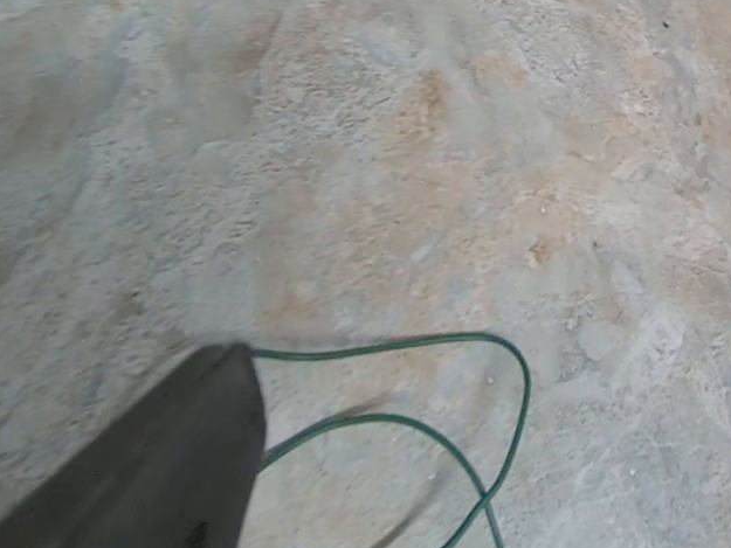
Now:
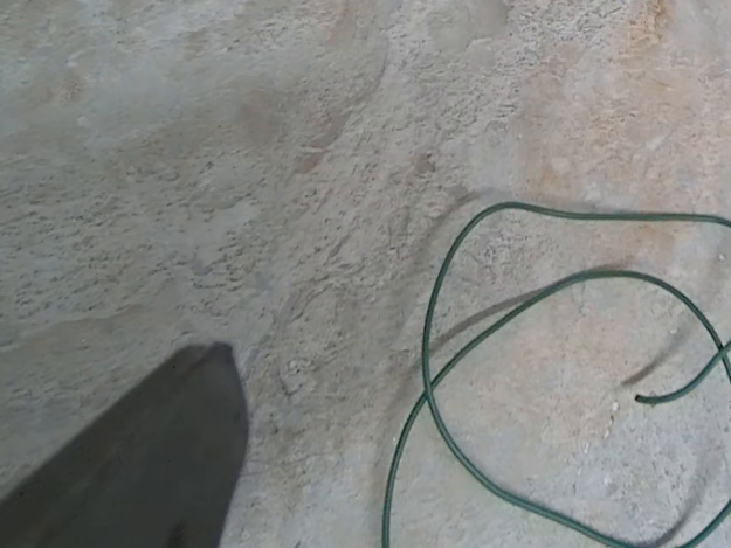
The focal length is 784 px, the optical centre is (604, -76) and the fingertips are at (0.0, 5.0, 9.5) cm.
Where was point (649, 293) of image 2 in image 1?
[404, 436]
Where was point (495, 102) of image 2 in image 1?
[228, 219]
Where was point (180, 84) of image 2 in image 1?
out of view
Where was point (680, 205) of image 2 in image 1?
[446, 323]
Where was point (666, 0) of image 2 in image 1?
[441, 87]
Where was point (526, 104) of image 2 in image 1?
[268, 219]
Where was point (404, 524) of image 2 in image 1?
out of view
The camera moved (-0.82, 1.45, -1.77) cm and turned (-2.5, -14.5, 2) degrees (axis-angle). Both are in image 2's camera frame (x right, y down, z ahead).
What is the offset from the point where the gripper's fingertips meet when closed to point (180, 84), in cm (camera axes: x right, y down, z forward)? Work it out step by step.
Same point in image 1: out of view, so can't triangulate
Estimated depth ≈ 23.2 cm
Right of the camera ≈ -12.5 cm
Down from the camera ≈ 4.4 cm
Offset = (right, down, depth) - fingertips = (-12.5, 4.4, 23.2) - (0.0, 5.0, 9.5) = (-12.5, -0.6, 13.7) cm
Between the fingers? no
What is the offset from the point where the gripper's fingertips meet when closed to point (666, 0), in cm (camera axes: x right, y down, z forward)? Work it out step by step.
Same point in image 1: (441, 87)
Lens distortion: small, but non-square pixels can throw off triangulation
Estimated depth ≈ 29.7 cm
Right of the camera ≈ 2.4 cm
Down from the camera ≈ 2.7 cm
Offset = (right, down, depth) - fingertips = (2.4, 2.7, 29.7) - (0.0, 5.0, 9.5) = (2.4, -2.3, 20.2) cm
Between the fingers? no
